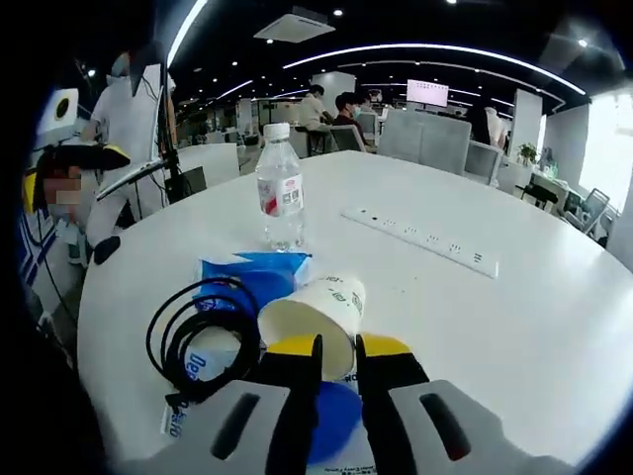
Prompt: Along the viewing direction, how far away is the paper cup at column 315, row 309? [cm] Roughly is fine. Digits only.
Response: 12

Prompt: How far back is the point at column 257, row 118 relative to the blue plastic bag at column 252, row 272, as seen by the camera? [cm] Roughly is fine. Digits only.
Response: 426

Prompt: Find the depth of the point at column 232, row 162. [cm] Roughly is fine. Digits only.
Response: 191

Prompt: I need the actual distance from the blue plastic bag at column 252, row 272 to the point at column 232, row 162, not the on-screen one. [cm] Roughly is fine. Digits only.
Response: 214

